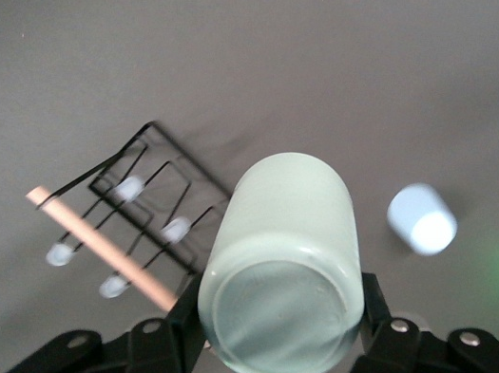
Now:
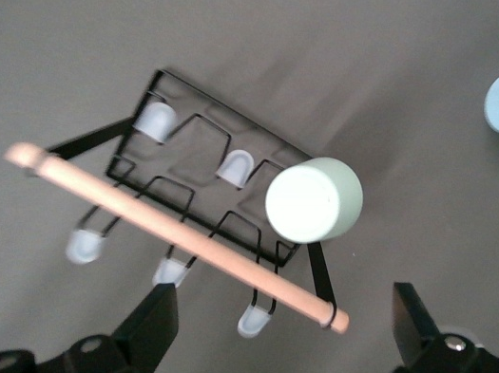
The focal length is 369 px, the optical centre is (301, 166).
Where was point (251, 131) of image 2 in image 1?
[207, 181]
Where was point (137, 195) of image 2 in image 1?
[108, 208]
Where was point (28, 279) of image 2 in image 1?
[5, 249]
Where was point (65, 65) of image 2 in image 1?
[78, 101]
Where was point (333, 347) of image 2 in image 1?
hidden
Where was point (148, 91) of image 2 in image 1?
[136, 136]
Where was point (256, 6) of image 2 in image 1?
[233, 94]
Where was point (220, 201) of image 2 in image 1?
hidden
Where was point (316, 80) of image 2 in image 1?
[265, 157]
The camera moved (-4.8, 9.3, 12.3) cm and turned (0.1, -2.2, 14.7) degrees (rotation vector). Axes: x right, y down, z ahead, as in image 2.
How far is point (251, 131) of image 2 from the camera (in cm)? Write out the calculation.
Same point in image 1: (207, 181)
Lens distortion: small
Corrected for the turn = (207, 181) rotated by (-0.1, 2.2, -14.7) degrees = (229, 203)
Shift in y = 203 - 131 = 72 px
Pixels from centre = 203 - 166 = 37 px
Depth = (focal length * move down - pixels from centre * move ahead) / shift = (369 * 9.3 - 37 * 12.3) / 72 = (3431.7 - 455.1) / 72 = 2976.6 / 72 = 41.3 cm
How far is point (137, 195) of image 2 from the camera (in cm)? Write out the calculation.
Same point in image 1: (108, 208)
Lens distortion: small
Corrected for the turn = (108, 208) rotated by (-0.1, 2.2, -14.7) degrees = (142, 253)
Shift in y = 253 - 195 = 58 px
Pixels from centre = 253 - 166 = 87 px
Depth = (focal length * move down - pixels from centre * move ahead) / shift = (369 * 9.3 - 87 * 12.3) / 58 = (3431.7 - 1070.1) / 58 = 2361.6 / 58 = 40.7 cm
